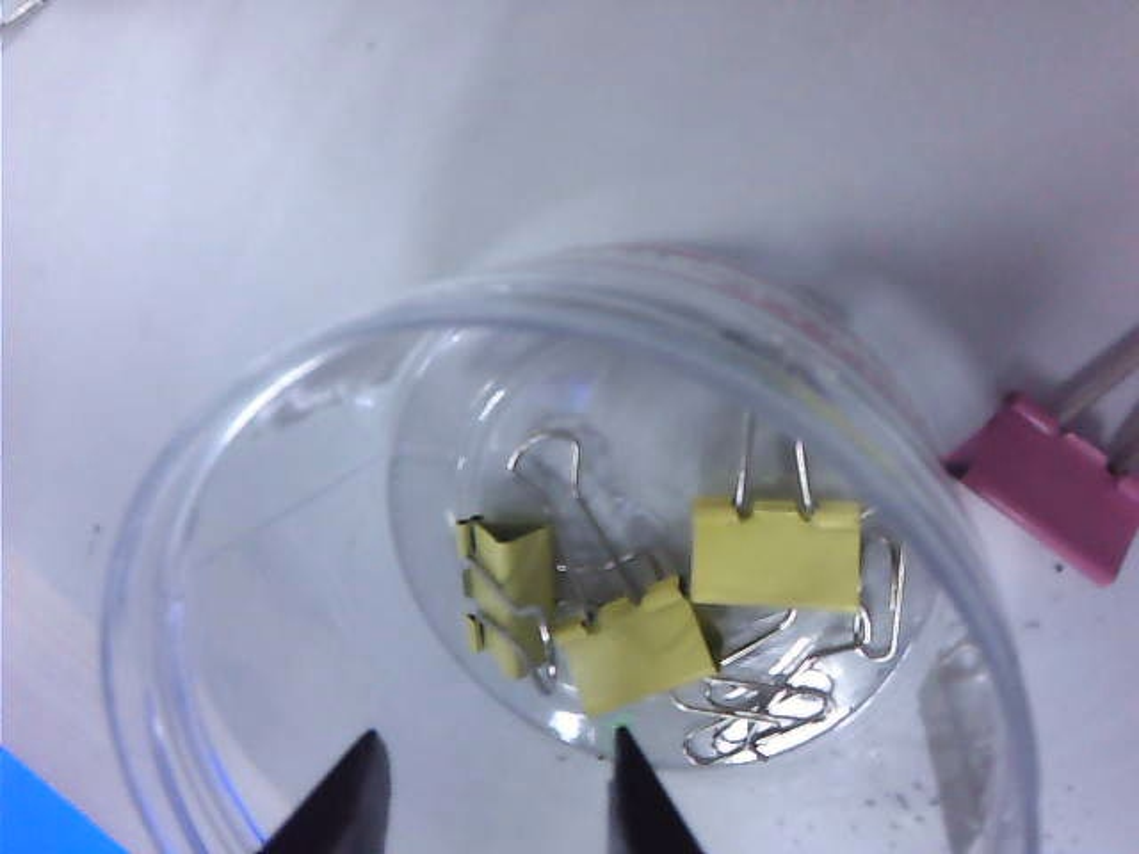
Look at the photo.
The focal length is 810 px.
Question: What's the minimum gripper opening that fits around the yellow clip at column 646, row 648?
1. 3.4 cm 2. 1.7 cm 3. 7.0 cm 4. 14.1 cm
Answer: 2

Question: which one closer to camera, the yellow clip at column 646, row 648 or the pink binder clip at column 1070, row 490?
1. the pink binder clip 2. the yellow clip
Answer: 1

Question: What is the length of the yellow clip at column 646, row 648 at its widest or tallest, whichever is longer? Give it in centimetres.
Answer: 2.5 cm.

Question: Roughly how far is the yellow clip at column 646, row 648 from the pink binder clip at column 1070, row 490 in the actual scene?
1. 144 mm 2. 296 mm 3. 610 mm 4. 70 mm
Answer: 4

